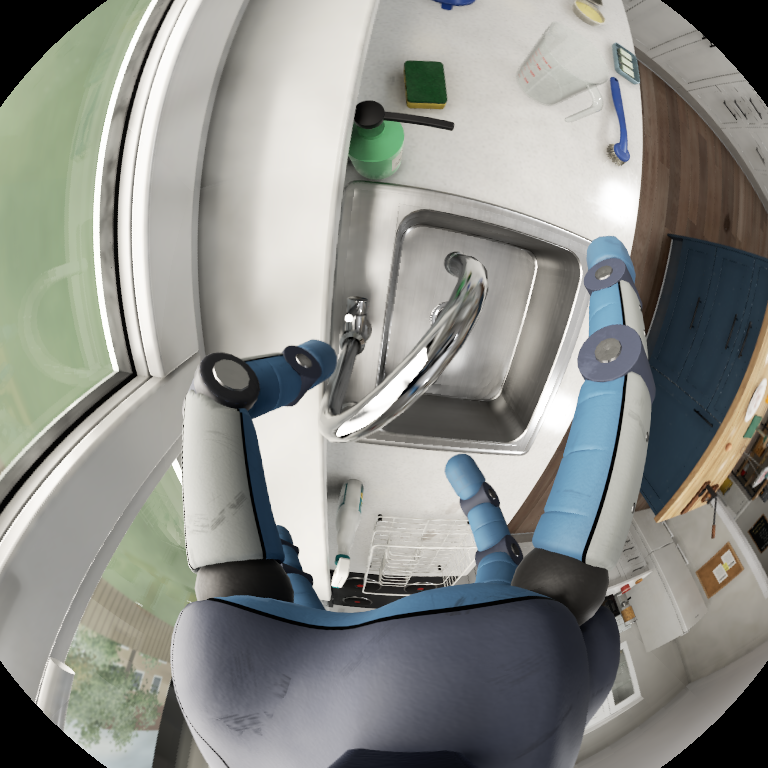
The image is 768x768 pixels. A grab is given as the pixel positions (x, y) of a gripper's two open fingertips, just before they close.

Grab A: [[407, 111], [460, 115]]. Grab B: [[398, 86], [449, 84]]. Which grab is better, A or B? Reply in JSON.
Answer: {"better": "B", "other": "slips"}

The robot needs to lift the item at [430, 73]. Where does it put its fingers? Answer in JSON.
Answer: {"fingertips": [[399, 86], [449, 88]]}

